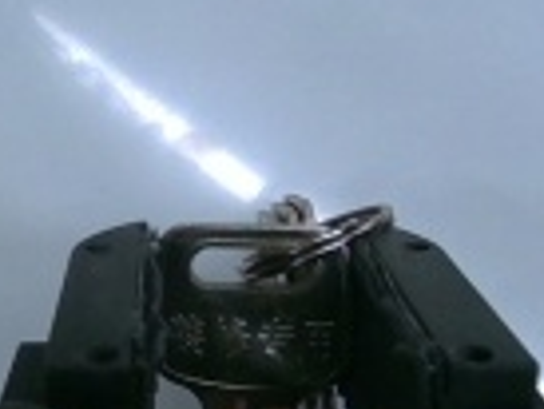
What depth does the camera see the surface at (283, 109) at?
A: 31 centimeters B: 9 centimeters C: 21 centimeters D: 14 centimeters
D: 14 centimeters
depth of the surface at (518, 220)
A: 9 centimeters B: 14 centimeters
B: 14 centimeters
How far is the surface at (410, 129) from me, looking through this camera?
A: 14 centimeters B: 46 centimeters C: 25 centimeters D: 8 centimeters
A: 14 centimeters
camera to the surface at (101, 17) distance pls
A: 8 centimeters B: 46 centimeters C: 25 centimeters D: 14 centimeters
D: 14 centimeters
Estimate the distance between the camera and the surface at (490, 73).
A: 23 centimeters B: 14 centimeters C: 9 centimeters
B: 14 centimeters
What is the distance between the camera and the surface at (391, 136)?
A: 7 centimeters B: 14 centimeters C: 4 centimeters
B: 14 centimeters
